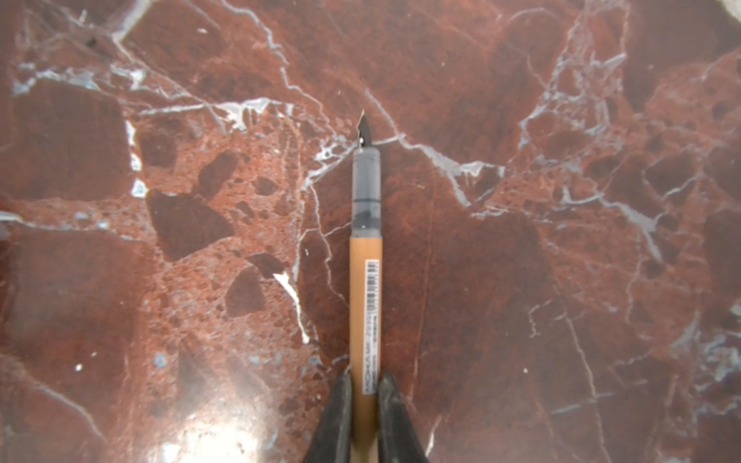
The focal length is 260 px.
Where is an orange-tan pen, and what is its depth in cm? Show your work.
Position in the image: (366, 156)
Edge pixels: (350, 287), (380, 288)
Size in pixels = sqrt((380 - 350)^2 + (288 - 287)^2) = 30 px
Real size ≈ 1.1 cm
Distance = focal length * real size / size in pixels = 260 * 1.1 / 30 = 9.5 cm
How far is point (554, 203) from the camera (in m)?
0.110
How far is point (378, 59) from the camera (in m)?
0.108
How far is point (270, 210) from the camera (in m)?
0.100
